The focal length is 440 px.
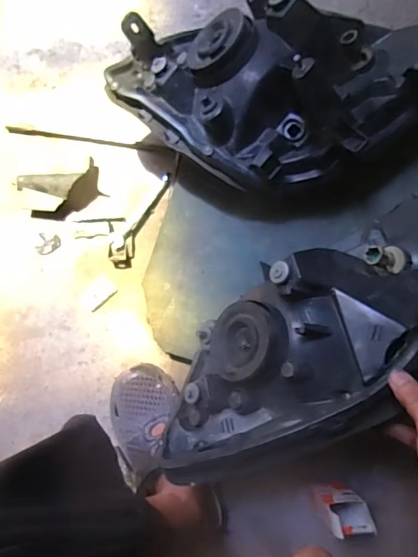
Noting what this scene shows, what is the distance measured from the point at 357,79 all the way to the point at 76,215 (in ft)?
1.473

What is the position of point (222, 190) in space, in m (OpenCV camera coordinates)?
(0.019, -0.126, 0.672)

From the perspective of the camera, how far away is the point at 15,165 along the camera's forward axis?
2.412ft

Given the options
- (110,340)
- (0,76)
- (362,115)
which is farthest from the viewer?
(0,76)

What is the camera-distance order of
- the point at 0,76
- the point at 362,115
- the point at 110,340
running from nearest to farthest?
the point at 362,115
the point at 110,340
the point at 0,76

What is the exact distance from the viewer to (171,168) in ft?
2.411

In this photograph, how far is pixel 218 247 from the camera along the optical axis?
2.175 ft

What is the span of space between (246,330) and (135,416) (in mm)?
251

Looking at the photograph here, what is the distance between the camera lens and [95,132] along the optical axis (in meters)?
0.753

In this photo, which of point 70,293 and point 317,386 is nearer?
point 317,386

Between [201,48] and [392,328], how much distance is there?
413 mm

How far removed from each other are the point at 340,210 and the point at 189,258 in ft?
0.780

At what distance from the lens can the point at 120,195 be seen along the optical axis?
73.4cm

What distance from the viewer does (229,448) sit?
424 millimetres

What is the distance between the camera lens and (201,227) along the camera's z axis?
0.669 meters

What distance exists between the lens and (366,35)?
0.664m

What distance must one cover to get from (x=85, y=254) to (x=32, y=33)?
0.401 m

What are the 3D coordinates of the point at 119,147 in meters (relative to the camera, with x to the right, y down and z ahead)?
(-0.146, -0.210, 0.747)

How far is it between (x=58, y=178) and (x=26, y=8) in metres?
0.343

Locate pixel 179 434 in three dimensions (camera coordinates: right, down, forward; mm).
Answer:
(-33, 173, 467)

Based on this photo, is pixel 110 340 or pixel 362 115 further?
pixel 110 340

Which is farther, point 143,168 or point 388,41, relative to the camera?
point 143,168

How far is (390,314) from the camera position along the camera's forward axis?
0.429 m
